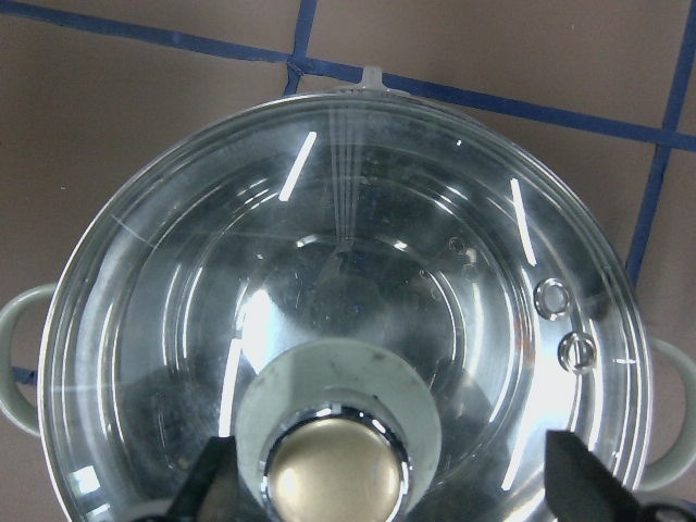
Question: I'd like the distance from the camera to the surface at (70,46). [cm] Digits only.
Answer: 31.2

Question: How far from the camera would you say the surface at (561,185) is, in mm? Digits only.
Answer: 193

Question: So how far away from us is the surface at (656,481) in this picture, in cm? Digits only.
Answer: 20.7

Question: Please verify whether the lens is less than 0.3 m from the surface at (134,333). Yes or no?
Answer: Yes.

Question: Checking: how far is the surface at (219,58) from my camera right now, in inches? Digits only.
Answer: 12.3

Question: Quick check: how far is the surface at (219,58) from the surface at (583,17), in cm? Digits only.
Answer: 22.5

